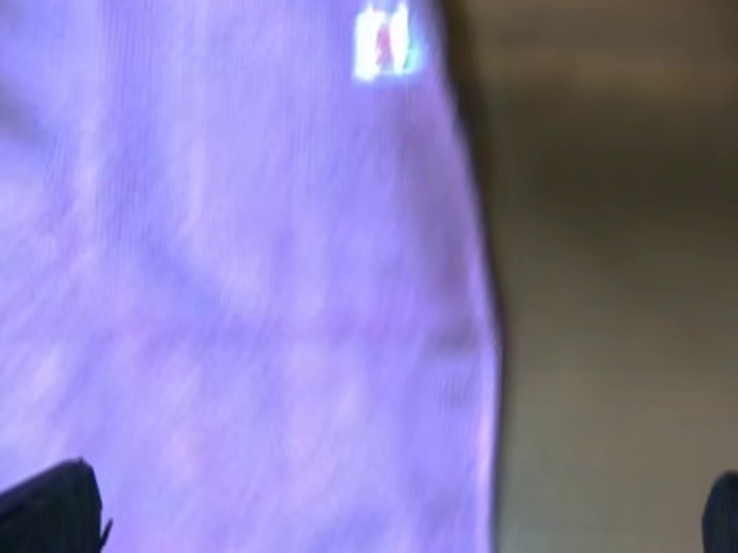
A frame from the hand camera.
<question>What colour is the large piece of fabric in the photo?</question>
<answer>The fabric is a pale purple.</answer>
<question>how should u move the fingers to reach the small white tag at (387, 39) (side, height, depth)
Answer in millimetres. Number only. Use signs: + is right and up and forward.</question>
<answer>[-5, 60, 159]</answer>
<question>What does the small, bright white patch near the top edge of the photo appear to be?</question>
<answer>A small tag or label</answer>
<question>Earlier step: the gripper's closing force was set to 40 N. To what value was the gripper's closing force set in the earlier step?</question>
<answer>40 N</answer>
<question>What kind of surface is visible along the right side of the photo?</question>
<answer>A plain brownish surface</answer>
